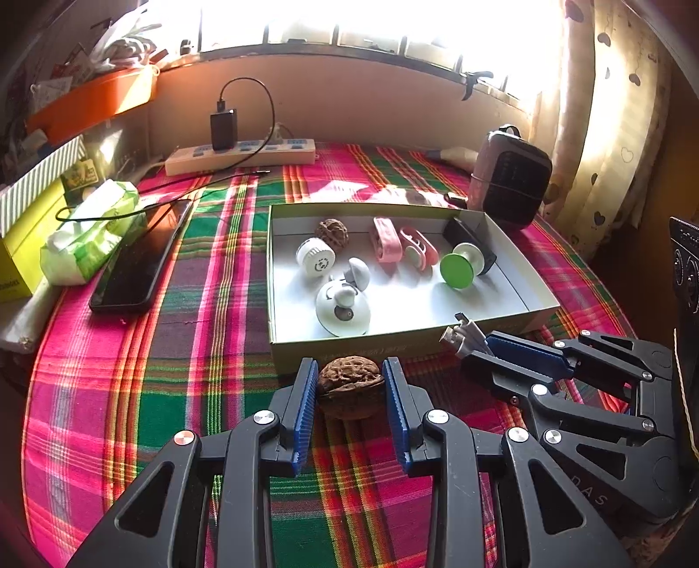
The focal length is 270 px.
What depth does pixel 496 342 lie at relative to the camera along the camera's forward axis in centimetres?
13.6

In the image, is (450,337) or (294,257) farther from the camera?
(294,257)

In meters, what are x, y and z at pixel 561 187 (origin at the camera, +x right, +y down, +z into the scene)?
(0.424, -0.221, 0.383)

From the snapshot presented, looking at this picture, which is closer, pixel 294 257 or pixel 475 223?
pixel 294 257

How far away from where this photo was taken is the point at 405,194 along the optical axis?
0.35 meters

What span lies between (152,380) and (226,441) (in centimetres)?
11.6

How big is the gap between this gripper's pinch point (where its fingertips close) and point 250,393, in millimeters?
66

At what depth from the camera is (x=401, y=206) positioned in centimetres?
25.2

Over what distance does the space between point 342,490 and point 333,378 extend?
0.232ft

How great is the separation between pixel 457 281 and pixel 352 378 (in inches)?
6.19

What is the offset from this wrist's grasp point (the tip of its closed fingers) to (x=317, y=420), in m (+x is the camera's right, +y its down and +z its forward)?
(-0.018, 0.036, 0.012)

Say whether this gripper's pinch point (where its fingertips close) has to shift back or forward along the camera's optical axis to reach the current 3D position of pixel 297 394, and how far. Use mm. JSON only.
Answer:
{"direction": "back", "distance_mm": 41}

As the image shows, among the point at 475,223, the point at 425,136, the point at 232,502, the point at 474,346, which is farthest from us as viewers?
the point at 425,136

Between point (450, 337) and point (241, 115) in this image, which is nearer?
point (450, 337)

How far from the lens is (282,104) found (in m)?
0.42

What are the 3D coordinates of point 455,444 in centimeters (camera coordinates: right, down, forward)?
(3.0, 4.2, 6.4)

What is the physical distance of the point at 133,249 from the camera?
0.20 meters

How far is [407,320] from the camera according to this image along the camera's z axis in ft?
0.65

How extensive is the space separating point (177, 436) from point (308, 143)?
44.9cm

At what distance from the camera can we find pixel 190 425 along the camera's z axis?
0.413 feet

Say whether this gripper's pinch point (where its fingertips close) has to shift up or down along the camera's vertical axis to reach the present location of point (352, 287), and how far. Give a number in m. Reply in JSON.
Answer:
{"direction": "up", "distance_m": 0.042}

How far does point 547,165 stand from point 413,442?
381 mm

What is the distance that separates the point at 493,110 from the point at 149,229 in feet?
2.35

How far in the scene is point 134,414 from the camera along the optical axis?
11.9 cm

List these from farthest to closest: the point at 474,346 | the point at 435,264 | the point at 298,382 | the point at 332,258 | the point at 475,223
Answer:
the point at 475,223
the point at 435,264
the point at 332,258
the point at 474,346
the point at 298,382

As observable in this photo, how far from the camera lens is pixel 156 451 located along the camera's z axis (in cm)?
10.9

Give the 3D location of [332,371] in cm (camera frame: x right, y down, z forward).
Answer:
(-0.7, 3.1, 11.0)
